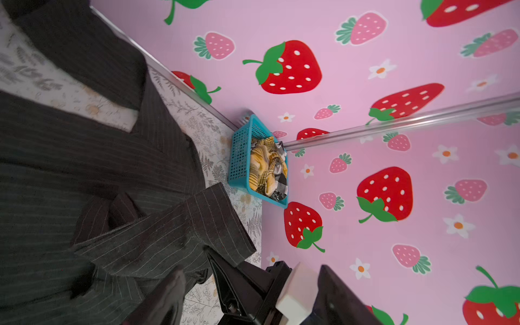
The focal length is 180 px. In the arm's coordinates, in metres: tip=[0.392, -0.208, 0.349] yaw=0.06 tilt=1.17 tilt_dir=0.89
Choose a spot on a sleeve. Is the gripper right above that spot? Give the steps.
Sleeve: pixel (183, 233)
Spot straight below the gripper: (81, 250)
Offset right in the picture ≈ 0.057 m
Offset up in the picture ≈ 0.017 m
Picture right, in the arm's axes = (cos(yaw), sin(yaw)) = (cos(0.06), sin(0.06)) = (0.998, 0.060)
Picture up, in the arm's axes = (-sin(yaw), cos(yaw)) = (-0.060, 0.998)
Move = offset right · picture right + offset up · picture up = 0.057 · (0.998, 0.060) + 0.017 · (-0.060, 0.998) = (0.056, 0.020) m
Target = tip + move = (0.392, -0.208) + (0.056, 0.020) = (0.448, -0.188) m
Length of the move = √(0.056² + 0.020²) = 0.059 m
Lined up (within 0.02 m)? 0.059 ≥ 0.02, so no
